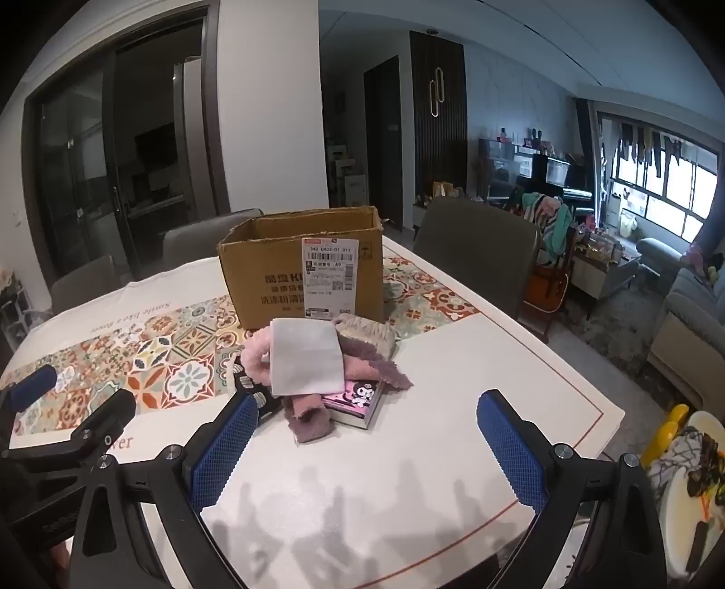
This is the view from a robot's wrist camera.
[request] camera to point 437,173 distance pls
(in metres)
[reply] 2.537
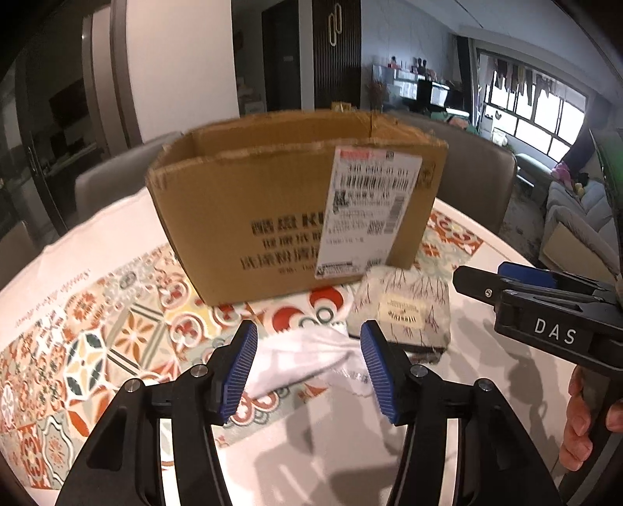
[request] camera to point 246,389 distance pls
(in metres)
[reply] 0.168
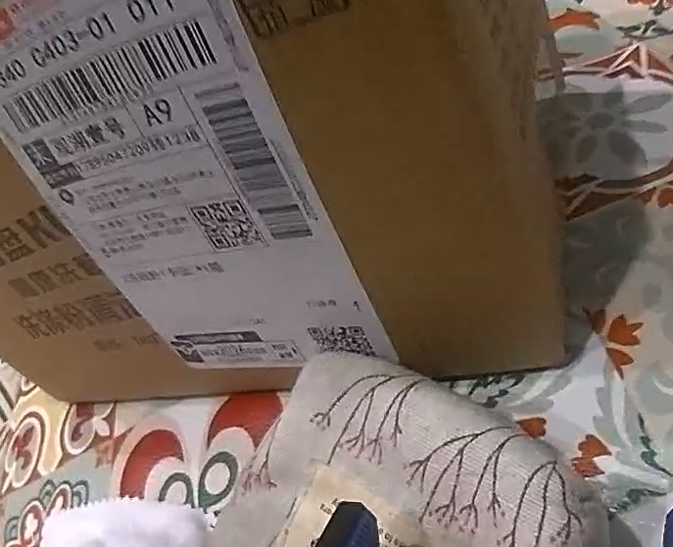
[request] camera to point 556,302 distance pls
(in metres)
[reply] 0.135
